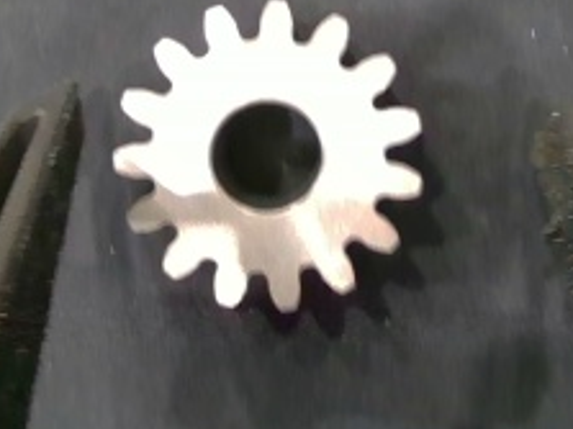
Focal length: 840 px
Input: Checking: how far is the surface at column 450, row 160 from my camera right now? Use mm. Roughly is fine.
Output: 138 mm.
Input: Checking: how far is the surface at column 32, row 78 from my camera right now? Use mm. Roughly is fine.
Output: 135 mm.
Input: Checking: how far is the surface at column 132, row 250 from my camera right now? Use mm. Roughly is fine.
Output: 140 mm.
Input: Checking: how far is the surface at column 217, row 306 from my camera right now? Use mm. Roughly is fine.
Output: 142 mm.
